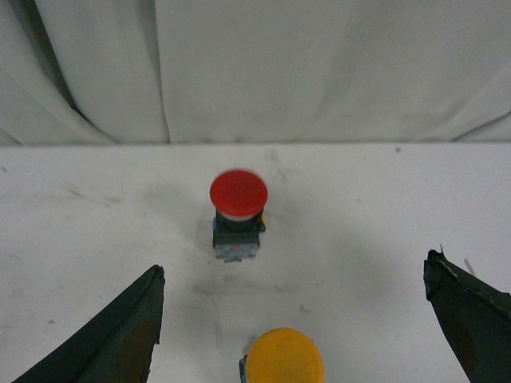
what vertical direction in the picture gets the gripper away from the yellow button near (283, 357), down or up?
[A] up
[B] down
[A] up
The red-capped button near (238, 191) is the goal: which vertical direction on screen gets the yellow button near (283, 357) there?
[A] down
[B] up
[B] up
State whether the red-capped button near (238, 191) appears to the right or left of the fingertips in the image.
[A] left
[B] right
[A] left
